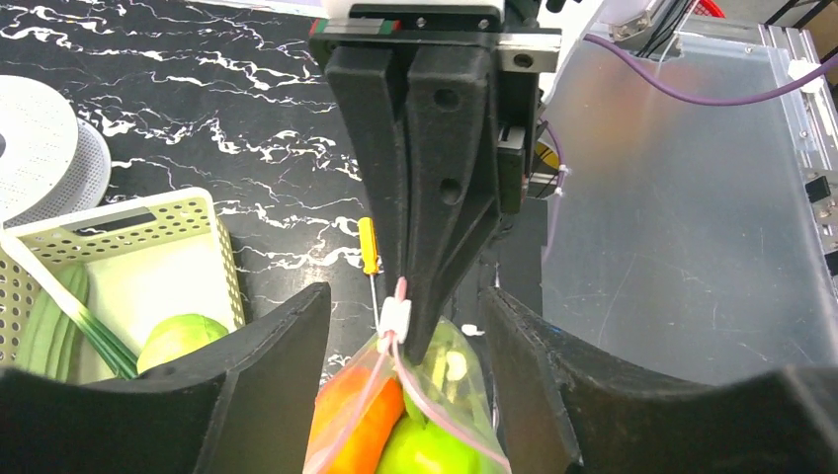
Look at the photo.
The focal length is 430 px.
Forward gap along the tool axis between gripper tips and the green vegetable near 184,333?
For the fingertips to be even with the green vegetable near 184,333, the arm must advance 9.4 cm.

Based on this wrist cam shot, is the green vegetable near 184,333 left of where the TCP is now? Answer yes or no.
yes

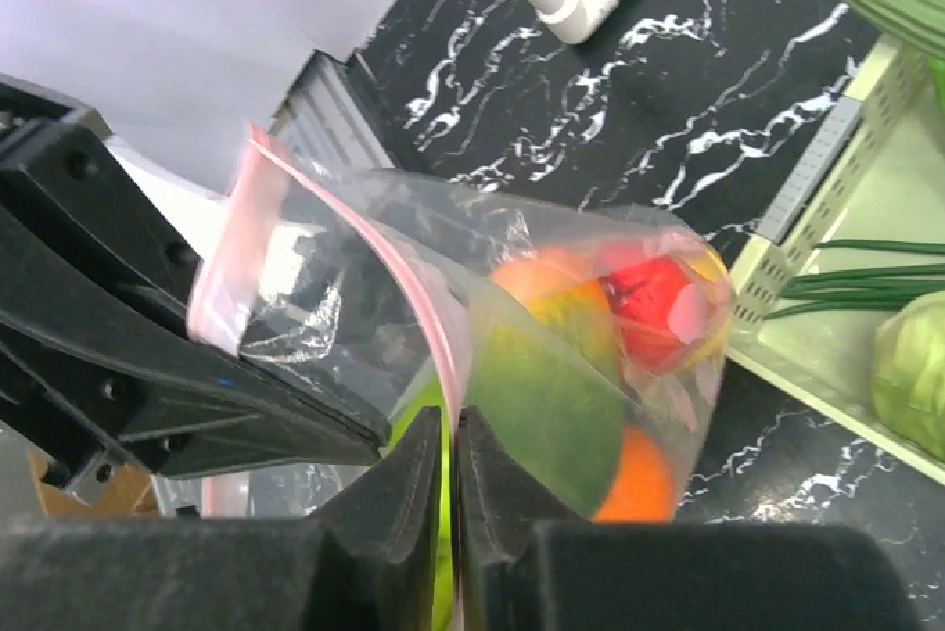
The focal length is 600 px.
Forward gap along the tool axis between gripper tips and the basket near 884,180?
For the fingertips to be even with the basket, the arm must advance 21.7 cm.

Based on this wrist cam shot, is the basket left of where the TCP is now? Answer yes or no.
no

